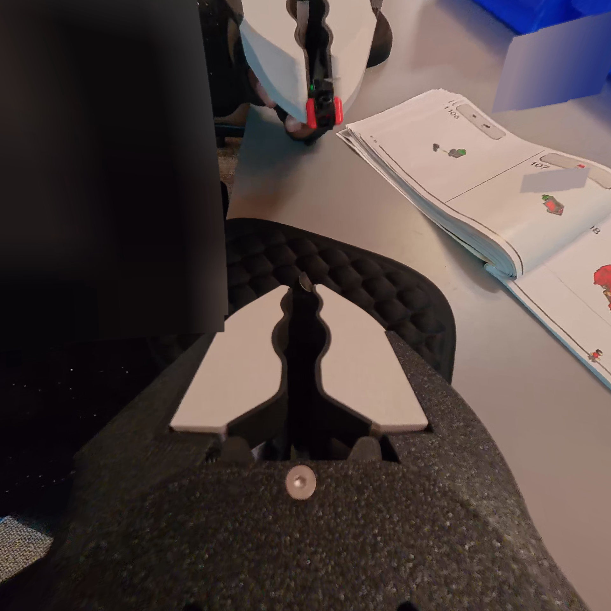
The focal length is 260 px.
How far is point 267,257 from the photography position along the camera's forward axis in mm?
166

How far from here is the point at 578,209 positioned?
182mm

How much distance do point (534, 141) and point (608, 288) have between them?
0.155 metres

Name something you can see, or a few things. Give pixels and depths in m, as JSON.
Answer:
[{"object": "sub-assembly", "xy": [323, 110], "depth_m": 0.103}, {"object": "open instruction booklet", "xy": [479, 185], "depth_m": 0.207}]

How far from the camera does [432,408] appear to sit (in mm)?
68

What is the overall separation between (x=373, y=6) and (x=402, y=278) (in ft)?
0.441

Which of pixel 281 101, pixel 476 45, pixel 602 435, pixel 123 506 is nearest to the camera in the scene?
pixel 123 506

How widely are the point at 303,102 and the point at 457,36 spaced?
36.4 centimetres

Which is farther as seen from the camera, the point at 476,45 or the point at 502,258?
the point at 476,45

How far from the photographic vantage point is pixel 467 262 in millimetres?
189

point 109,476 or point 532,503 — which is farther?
point 532,503

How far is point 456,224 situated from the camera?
0.190 m

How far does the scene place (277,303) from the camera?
110 millimetres

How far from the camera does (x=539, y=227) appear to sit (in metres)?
0.176

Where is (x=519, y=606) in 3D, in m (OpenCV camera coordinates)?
(0.031, 0.043, 0.037)

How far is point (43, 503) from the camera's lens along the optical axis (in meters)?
0.219

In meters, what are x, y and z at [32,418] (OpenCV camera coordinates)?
(-0.184, 0.076, 0.172)

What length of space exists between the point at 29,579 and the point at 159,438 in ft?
1.221
